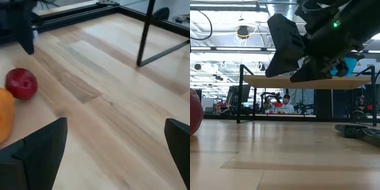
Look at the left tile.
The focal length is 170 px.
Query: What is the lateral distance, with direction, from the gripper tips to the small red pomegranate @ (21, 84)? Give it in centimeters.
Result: left 12.2 centimetres
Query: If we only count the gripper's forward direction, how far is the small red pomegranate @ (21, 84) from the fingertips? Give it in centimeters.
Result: about 13.6 centimetres
